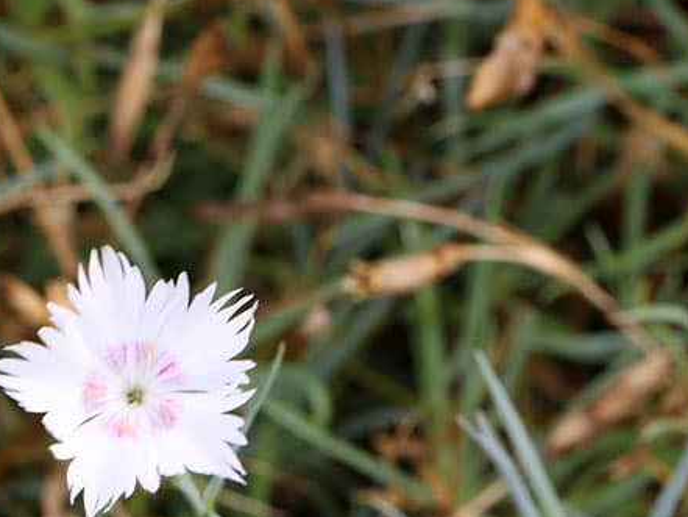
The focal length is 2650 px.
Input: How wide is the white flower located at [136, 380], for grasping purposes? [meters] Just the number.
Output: 0.029
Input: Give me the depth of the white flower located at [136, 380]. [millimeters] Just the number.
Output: 324
